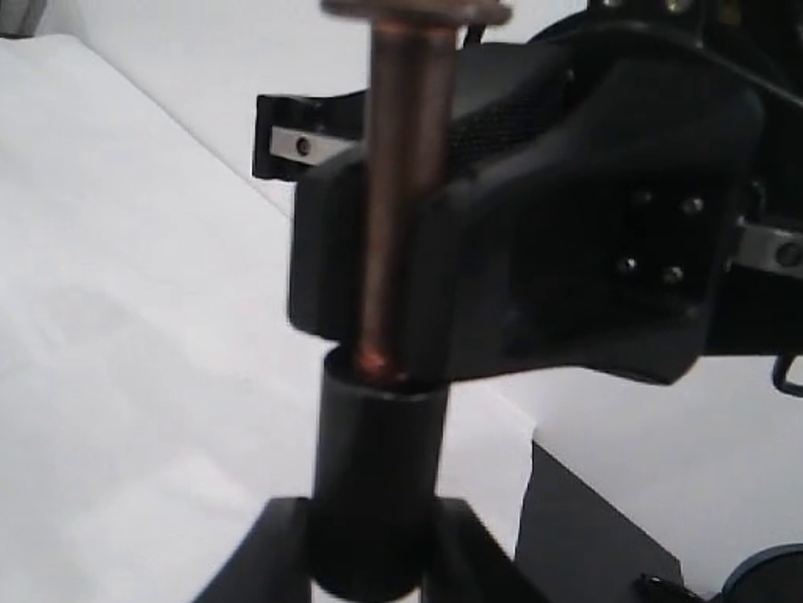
> I'd like to know the width of the short black cylindrical sleeve. Answer in inches. Digits only.
0.6
> the depth at the short black cylindrical sleeve? Answer in inches. Digits only.
4.0
